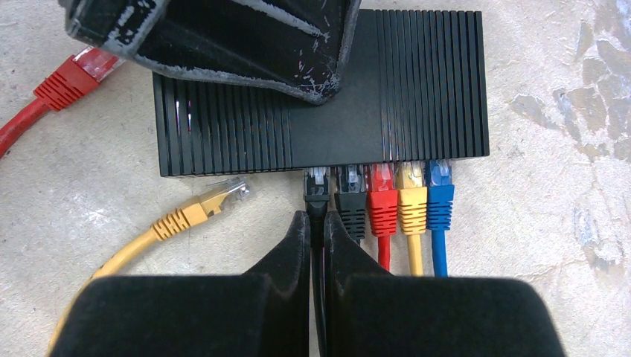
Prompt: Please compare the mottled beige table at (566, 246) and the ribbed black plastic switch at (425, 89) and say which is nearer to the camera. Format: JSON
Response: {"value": "ribbed black plastic switch"}

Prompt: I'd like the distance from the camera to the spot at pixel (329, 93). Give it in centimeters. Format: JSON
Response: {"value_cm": 12.0}

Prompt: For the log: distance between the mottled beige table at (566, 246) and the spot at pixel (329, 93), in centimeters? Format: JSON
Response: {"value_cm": 16.9}

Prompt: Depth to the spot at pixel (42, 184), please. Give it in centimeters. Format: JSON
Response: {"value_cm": 13.7}

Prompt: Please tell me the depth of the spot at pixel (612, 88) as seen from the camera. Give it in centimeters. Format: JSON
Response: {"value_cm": 18.9}

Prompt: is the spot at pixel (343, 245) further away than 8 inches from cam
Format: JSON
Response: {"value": false}

